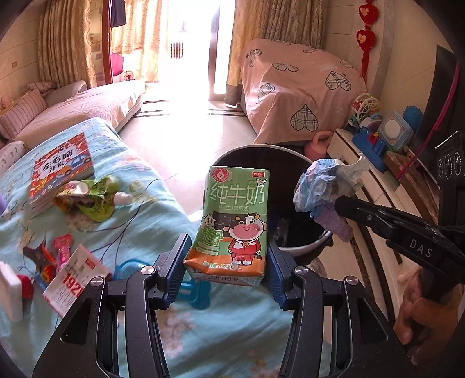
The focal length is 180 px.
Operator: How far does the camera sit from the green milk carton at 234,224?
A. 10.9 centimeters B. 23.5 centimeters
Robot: A
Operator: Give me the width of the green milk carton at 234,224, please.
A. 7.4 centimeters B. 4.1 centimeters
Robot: B
